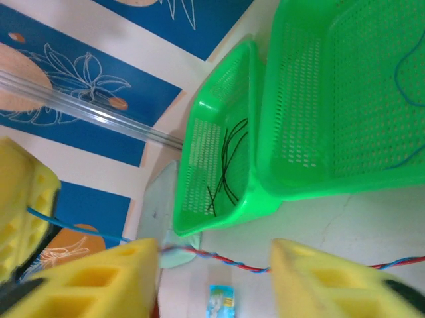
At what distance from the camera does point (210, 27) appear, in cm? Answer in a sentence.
It's roughly 52.6 centimetres from the lens.

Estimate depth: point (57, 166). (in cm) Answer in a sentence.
That's 75.1 centimetres.

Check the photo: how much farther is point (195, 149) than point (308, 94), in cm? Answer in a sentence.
It's 23.5 centimetres deeper.

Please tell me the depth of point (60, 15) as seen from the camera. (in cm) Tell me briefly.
54.2 centimetres, roughly.

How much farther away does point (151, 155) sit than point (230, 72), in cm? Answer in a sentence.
It's 32.5 centimetres farther away.

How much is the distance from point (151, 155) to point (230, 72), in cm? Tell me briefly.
45.0 centimetres

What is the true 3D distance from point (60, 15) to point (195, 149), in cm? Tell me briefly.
Approximately 40.5 centimetres.

